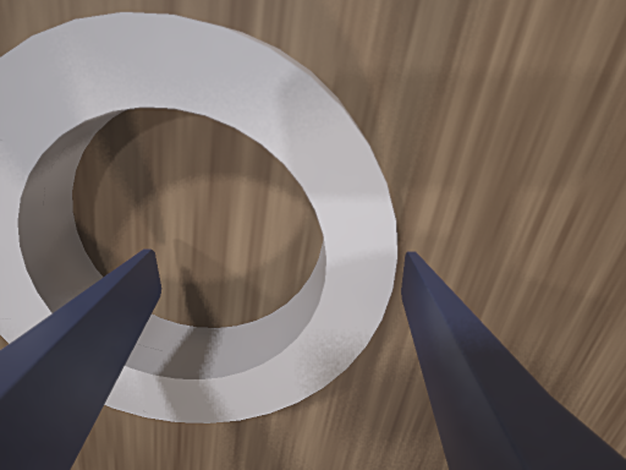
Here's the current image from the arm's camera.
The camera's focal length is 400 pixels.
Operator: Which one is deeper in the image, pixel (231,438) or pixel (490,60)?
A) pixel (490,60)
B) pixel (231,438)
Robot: B)
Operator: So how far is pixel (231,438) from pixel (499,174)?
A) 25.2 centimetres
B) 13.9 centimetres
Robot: B)
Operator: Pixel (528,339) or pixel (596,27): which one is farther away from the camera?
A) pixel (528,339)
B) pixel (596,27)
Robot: A)
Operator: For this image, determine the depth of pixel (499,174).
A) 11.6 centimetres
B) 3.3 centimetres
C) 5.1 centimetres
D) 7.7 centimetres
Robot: A)
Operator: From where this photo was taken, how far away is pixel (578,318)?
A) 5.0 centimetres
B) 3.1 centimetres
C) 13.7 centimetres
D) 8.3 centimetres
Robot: C)
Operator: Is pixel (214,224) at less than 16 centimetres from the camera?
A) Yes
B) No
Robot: A)
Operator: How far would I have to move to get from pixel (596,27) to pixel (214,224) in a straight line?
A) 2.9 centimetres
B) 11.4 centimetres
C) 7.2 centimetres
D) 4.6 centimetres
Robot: B)
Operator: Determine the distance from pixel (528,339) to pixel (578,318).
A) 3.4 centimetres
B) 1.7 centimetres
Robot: B)
